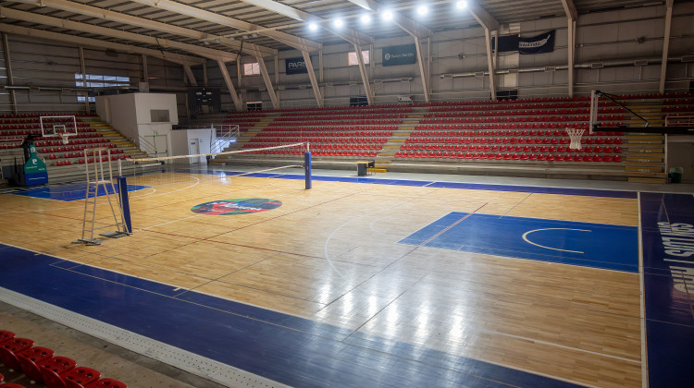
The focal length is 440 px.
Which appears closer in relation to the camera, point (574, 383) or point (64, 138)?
point (574, 383)

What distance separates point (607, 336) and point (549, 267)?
2.58m

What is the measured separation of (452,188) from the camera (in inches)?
654

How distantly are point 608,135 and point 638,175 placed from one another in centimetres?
323

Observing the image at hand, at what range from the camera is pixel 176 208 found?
1380 centimetres

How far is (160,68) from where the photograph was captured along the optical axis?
107ft

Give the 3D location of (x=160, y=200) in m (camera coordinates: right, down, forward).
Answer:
(-6.49, 0.24, 15.19)

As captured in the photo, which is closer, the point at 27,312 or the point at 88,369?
the point at 88,369

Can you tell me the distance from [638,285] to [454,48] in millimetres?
21020

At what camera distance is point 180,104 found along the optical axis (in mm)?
34031

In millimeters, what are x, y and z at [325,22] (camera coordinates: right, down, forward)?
(-1043, -8236, 20938)

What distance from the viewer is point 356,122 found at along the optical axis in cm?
2719

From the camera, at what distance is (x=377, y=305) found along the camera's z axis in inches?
245

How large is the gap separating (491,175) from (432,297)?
1493cm

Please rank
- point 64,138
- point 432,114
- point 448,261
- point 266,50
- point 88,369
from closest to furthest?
point 88,369, point 448,261, point 64,138, point 432,114, point 266,50

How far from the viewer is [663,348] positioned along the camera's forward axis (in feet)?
15.9

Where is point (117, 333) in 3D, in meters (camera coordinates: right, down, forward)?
(-2.87, 1.74, 5.45)

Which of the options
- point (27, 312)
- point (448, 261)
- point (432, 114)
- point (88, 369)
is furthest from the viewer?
point (432, 114)

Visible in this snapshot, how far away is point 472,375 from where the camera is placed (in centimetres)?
441

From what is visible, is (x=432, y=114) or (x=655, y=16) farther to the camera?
(x=432, y=114)

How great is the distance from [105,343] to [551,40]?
78.9 ft

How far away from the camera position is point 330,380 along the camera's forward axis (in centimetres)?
439

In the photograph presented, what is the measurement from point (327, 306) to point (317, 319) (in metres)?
0.42
